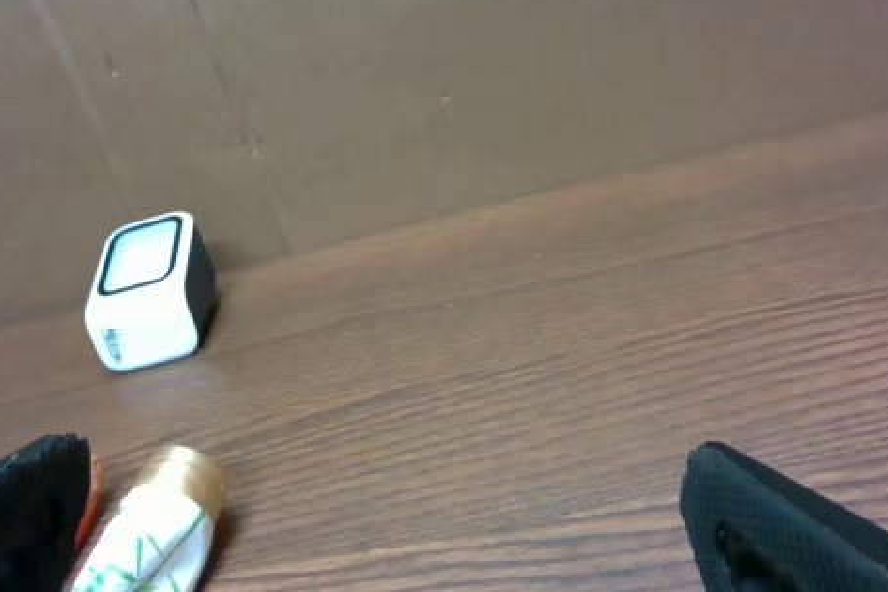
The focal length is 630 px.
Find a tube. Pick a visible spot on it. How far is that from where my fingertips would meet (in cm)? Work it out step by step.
Where the fingertips would meet: pixel (383, 471), depth ≈ 9.5 cm
Tube: pixel (148, 556), depth ≈ 28.5 cm
Ahead = object depth − fingertip depth = 28.5 − 9.5 = 19.0 cm
Right of the fingertips ≈ -10.8 cm
Down from the fingertips ≈ 10.9 cm
Straight-line distance = √(ahead² + right² + down²) = √(19.0² + (-10.8)² + 10.9²) = 24.4 cm
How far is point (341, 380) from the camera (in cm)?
43.8
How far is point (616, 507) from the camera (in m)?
0.289
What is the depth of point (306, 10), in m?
0.565
